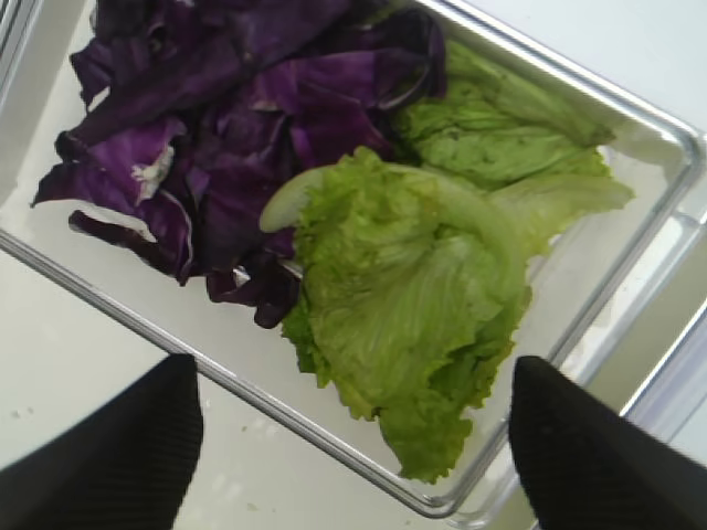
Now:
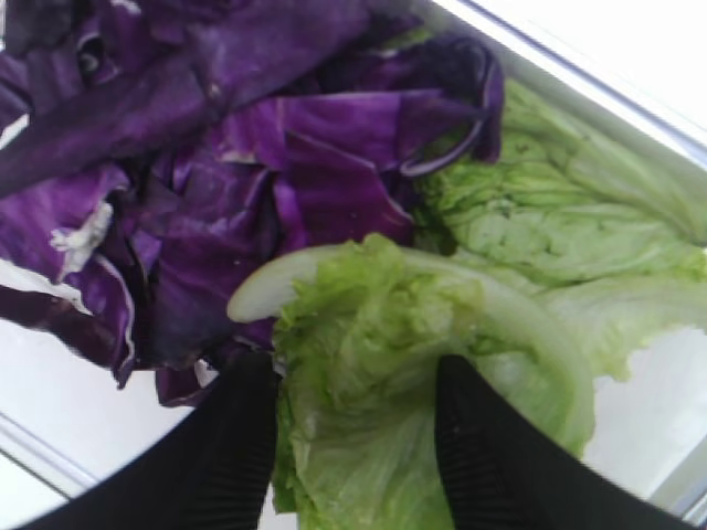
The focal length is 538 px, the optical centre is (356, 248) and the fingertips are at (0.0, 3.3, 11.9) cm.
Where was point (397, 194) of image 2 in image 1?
[378, 126]
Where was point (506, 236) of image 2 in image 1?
[456, 153]
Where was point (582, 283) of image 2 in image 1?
[511, 183]
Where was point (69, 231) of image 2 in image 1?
[144, 166]
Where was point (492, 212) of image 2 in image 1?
[445, 136]
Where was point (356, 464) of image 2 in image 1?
[357, 323]
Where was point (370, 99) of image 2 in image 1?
[354, 56]
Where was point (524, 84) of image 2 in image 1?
[459, 42]
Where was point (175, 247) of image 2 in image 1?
[220, 177]
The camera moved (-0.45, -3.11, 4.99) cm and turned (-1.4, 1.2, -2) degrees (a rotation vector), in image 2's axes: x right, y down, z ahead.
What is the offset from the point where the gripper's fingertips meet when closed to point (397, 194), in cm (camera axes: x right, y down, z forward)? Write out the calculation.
Same point in image 1: (378, 126)
Lens distortion: small
Corrected for the turn = (378, 126) rotated by (1.4, -1.2, 2) degrees = (371, 113)
Parallax in y = 113 - 194 = -81 px
Pixels from centre = 113 - 248 = -135 px
Depth = (focal length · move down - pixels from centre · move ahead) / parallax = (538 · (-3.11) - (-135) · 4.99) / (-81) = (-1673.18 - (-673.65)) / (-81) = -999.53 / (-81) = 12.3 cm
Right of the camera = (x - centre x) · depth / focal length = (397 - 356) · 12.3 / 538 = 0.9 cm
Down from the camera = (y - centre y) · depth / focal length = (194 - 248) · 12.3 / 538 = -1.2 cm
From the fingertips = (right, down, depth) - fingertips = (0.9, -1.2, 12.3) - (0.0, 3.3, 11.9) = (0.9, -4.5, 0.4) cm
Between the fingers? no
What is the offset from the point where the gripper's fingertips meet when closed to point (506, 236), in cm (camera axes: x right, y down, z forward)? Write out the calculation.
Same point in image 1: (456, 153)
Lens distortion: small
Corrected for the turn = (456, 153) rotated by (1.4, -1.2, 2) degrees = (448, 143)
Parallax in y = 143 - 236 = -93 px
Pixels from centre = 143 - 248 = -105 px
Depth = (focal length · move down - pixels from centre · move ahead) / parallax = (538 · (-3.11) - (-105) · 4.99) / (-93) = (-1673.18 - (-523.95)) / (-93) = -1149.23 / (-93) = 12.4 cm
Right of the camera = (x - centre x) · depth / focal length = (506 - 356) · 12.4 / 538 = 3.5 cm
Down from the camera = (y - centre y) · depth / focal length = (236 - 248) · 12.4 / 538 = -0.3 cm
From the fingertips = (right, down, depth) - fingertips = (3.5, -0.3, 12.4) - (0.0, 3.3, 11.9) = (3.5, -3.6, 0.5) cm
Between the fingers? no
